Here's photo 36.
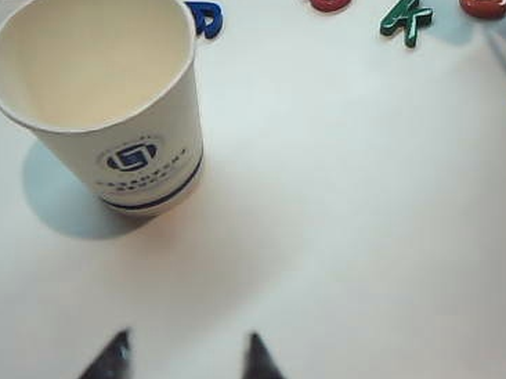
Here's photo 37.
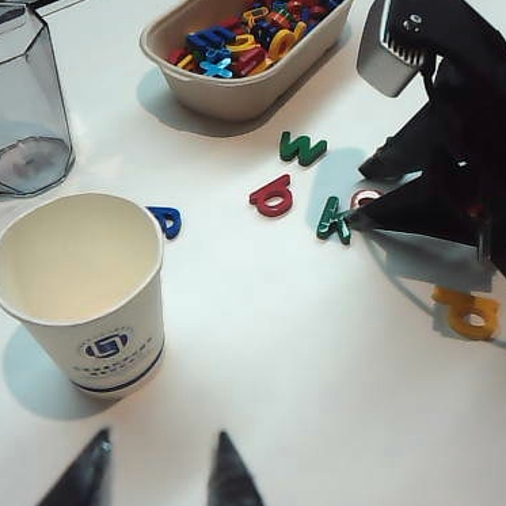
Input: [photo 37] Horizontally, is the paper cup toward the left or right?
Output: left
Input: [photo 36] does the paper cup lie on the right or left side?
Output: left
